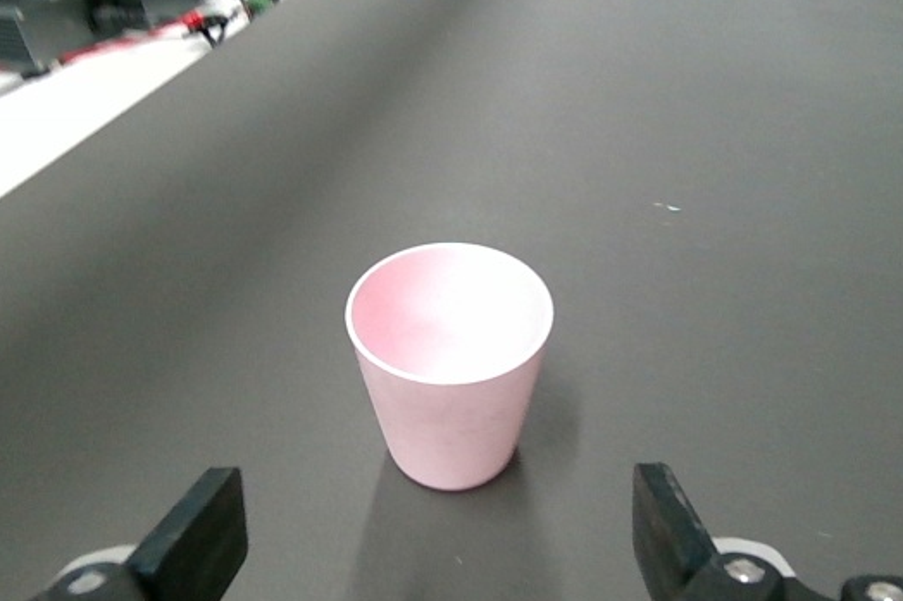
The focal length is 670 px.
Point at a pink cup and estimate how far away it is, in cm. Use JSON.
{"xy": [447, 362], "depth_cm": 29.5}
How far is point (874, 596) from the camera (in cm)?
9.7
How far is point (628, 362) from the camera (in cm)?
33.9
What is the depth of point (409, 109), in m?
0.55
